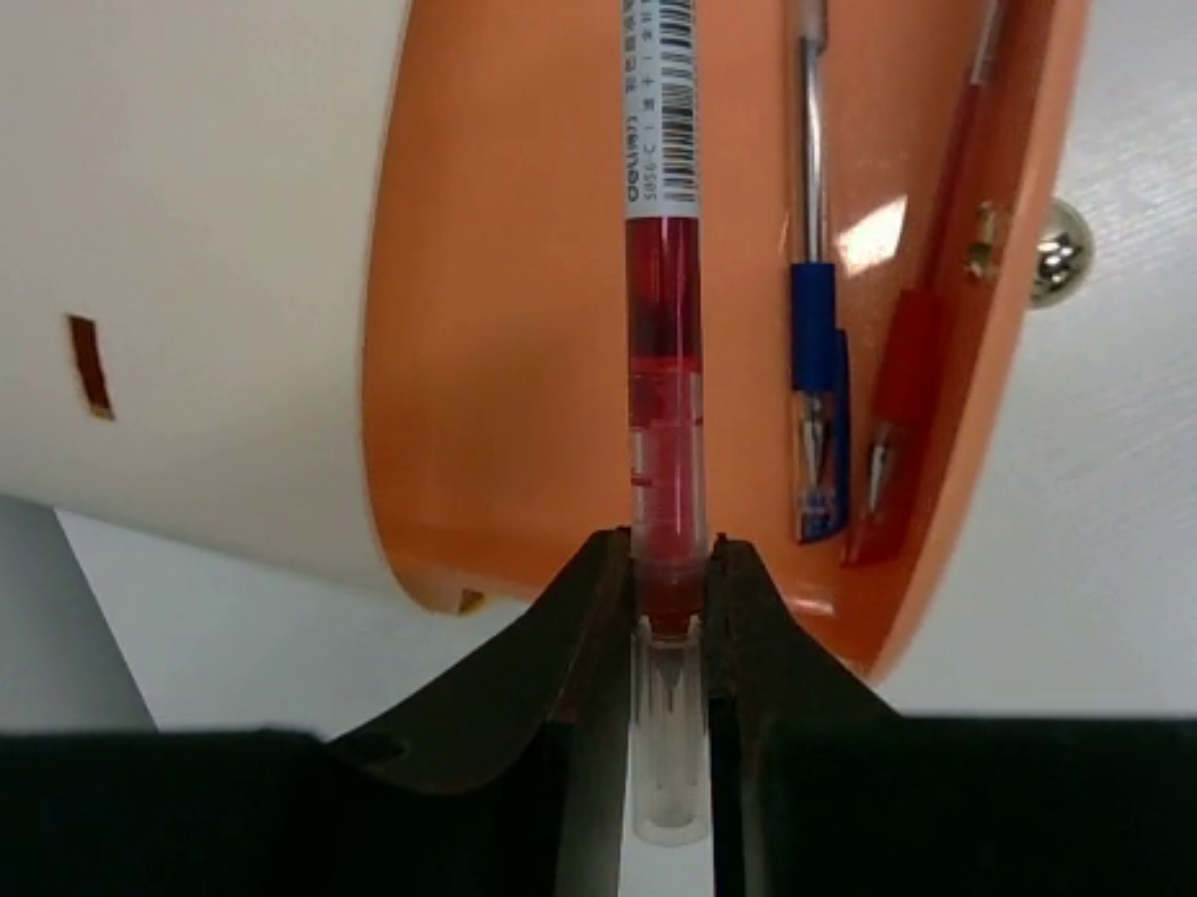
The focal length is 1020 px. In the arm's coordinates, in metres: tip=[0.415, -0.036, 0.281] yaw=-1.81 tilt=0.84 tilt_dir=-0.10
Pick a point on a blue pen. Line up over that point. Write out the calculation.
Blue pen: at (815, 339)
Going straight down, the gripper lands at: (667, 556)
Offset right in the image ≈ 0.018 m
Offset up in the image ≈ 0.035 m
Image right, in the arm's axes = (cos(yaw), sin(yaw)) = (cos(-1.81), sin(-1.81)) = (-0.237, -0.972)
Image up, in the arm's axes = (-sin(yaw), cos(yaw)) = (0.972, -0.237)
Move = offset right * image right + offset up * image up = 0.018 * (-0.237, -0.972) + 0.035 * (0.972, -0.237) = (0.030, -0.026) m
Target = tip + move = (0.415, -0.036) + (0.030, -0.026) = (0.445, -0.062) m
Distance to move = sqrt(0.030^2 + (-0.026)^2) = 0.040 m
Already lined up (within 0.02 m)? 0.040 >= 0.02, so no
